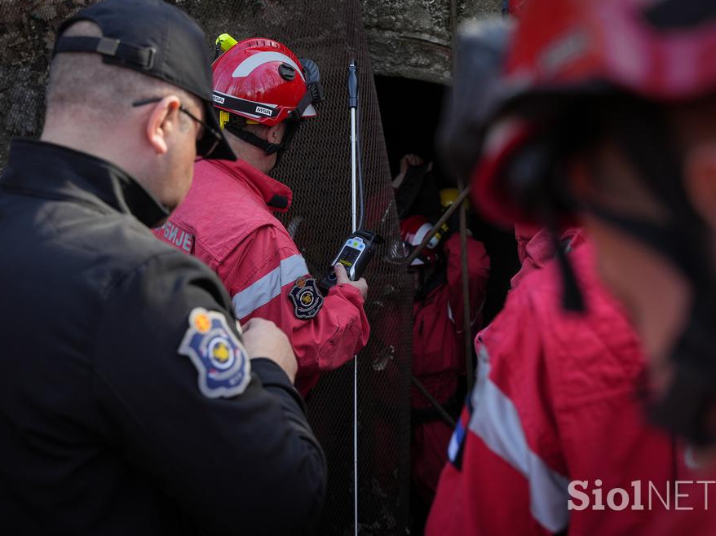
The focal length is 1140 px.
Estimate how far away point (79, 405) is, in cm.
132.4
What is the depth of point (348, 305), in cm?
207.9
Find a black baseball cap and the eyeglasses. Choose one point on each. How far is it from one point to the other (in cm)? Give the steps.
Black baseball cap: pixel (152, 50), depth ≈ 148.3 cm
Eyeglasses: pixel (204, 133), depth ≈ 161.2 cm
Offset in the image plane ≈ 10.8 cm
Depth offset = 161.2 − 148.3 = 12.9 cm
Total distance = √(offset in the image plane² + depth offset²) = √(10.8² + 12.9²) = 16.8 cm
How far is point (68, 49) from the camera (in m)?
1.489
